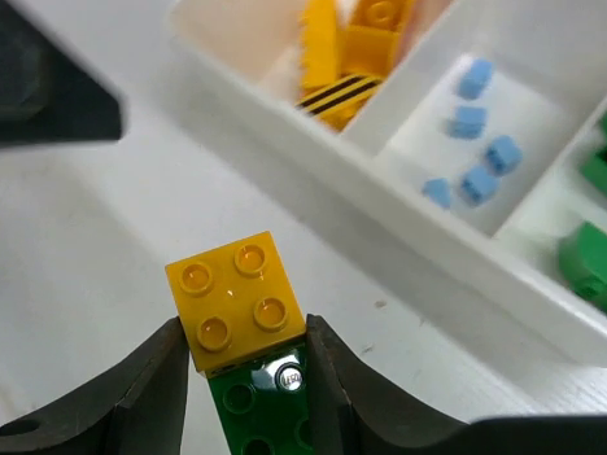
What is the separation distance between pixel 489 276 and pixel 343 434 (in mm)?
177

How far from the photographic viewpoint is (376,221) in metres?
0.304

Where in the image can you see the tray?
(419, 236)

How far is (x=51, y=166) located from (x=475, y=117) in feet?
0.940

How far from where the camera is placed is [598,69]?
10.94 inches

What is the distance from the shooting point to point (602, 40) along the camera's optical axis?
26.4 centimetres

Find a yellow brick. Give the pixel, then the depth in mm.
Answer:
(236,294), 136 mm

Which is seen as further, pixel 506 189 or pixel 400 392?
pixel 506 189

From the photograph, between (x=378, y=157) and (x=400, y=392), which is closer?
(x=400, y=392)

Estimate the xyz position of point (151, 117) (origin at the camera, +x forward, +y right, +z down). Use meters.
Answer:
(0.360, -0.108, -0.078)

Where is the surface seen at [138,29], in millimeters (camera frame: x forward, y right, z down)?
(387, -125, -149)

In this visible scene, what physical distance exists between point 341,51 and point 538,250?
158 millimetres

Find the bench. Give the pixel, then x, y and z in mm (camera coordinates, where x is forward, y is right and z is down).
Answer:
[83, 233], at (341, -150, 4)

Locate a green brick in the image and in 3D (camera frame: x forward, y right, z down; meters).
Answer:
(263, 437), at (0.137, -0.011, 0.058)

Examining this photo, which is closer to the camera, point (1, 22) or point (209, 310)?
point (1, 22)

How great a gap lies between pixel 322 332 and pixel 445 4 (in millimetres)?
259

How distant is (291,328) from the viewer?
0.134m

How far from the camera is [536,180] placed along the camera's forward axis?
0.295 meters

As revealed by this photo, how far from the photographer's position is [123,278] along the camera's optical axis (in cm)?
32.5

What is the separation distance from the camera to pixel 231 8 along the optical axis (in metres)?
0.296

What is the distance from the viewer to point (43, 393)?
30.9 centimetres
